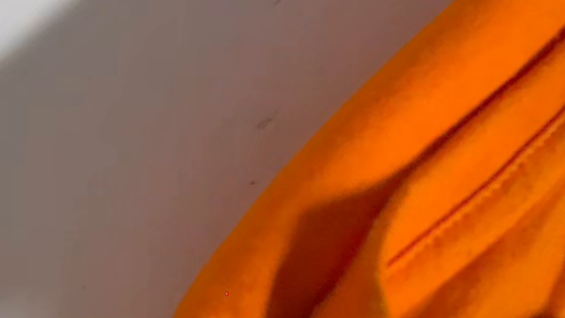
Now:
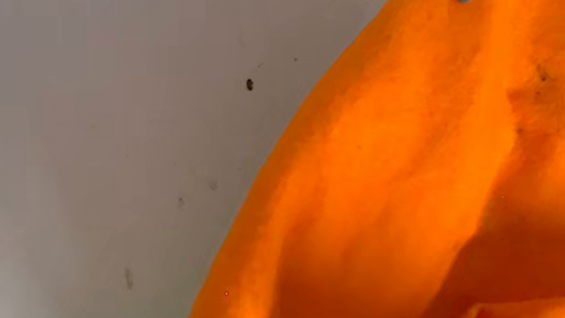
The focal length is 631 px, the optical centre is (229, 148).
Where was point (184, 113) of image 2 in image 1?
out of view
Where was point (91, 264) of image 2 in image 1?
out of view
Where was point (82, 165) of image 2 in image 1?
out of view
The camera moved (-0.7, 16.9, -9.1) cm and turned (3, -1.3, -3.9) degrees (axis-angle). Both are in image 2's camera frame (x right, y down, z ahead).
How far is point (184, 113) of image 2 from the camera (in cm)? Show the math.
Match in image 1: out of view, so can't triangulate
Depth ≈ 22.2 cm
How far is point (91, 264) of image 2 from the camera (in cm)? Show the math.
Match in image 1: out of view, so can't triangulate
Depth ≈ 21.0 cm
